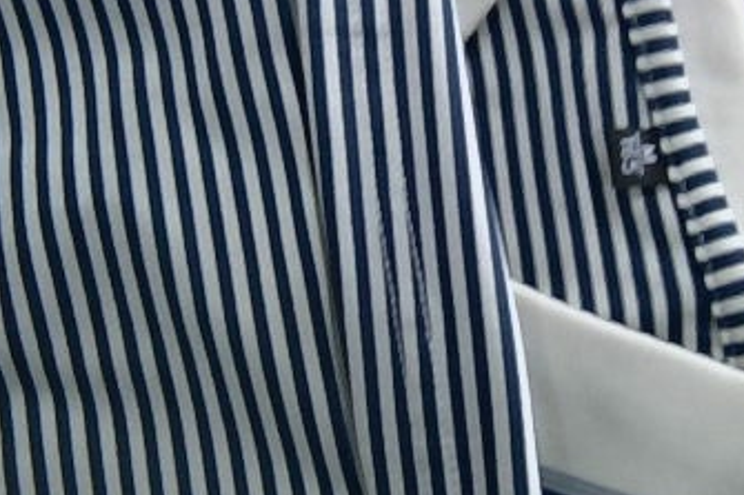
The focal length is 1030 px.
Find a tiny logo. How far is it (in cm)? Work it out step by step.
Location: (638, 165)
Edge pixels: (637, 129), (637, 185)
Apparent size = 185 - 129 = 56 px
Actual size: about 1.3 cm
Distance from the camera = focal length * actual size / apparent size = 1030 * 1.3 / 56 = 23.9 cm
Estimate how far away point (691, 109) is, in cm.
23.5
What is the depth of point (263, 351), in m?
0.22
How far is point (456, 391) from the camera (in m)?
0.22
